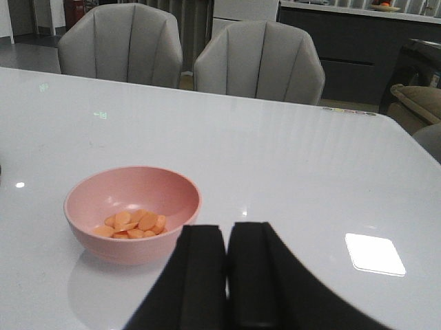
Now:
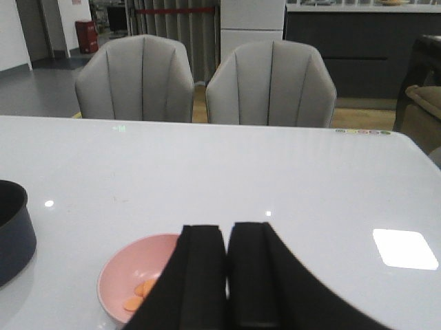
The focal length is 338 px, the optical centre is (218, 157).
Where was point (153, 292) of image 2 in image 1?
on the gripper
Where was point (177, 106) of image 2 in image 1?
[163, 79]
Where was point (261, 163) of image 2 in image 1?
[247, 127]
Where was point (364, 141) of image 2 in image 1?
[351, 118]
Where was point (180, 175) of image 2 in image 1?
[162, 130]
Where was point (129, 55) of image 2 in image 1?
[118, 22]
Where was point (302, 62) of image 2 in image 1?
[293, 46]
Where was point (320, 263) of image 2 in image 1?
[302, 213]
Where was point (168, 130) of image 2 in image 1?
[153, 91]
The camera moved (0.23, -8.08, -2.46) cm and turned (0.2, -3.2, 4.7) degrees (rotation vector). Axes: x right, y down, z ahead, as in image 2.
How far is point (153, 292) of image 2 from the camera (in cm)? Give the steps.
In image 1: it moves with the camera, so can't triangulate
Estimated depth ≈ 7.9 cm
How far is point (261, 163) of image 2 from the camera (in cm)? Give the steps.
In image 1: (247, 127)
Lens distortion: small
Corrected for the turn = (247, 127) rotated by (-0.2, 3.2, -4.7) degrees = (264, 125)
Shift in y = 125 − 163 = -38 px
Pixels from centre = 125 − 157 = -32 px
Depth = (focal length × move down − pixels from centre × move ahead) ÷ shift = (338 × (-8.08) − (-32) × (-2.46)) ÷ (-38) = (-2731.04 − 78.72) ÷ (-38) = -2809.76 ÷ (-38) = 73.9 cm
